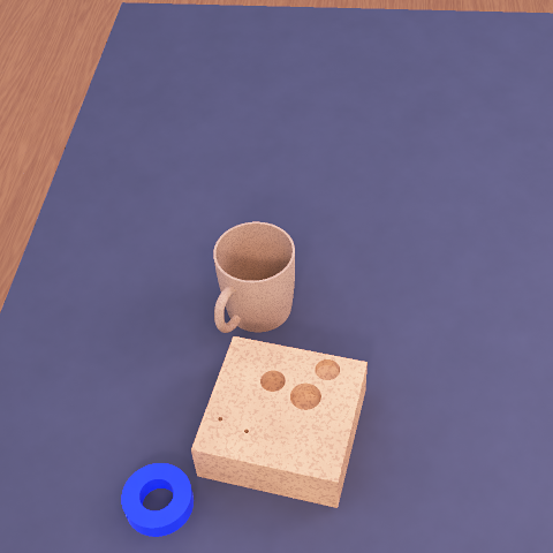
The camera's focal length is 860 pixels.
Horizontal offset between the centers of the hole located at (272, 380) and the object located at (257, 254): 135 mm
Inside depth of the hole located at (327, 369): 10 mm
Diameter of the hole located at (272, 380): 25 mm
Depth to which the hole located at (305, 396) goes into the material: 18 mm
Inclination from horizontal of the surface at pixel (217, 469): 90°
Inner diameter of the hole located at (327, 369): 25 mm
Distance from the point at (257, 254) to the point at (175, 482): 272 mm
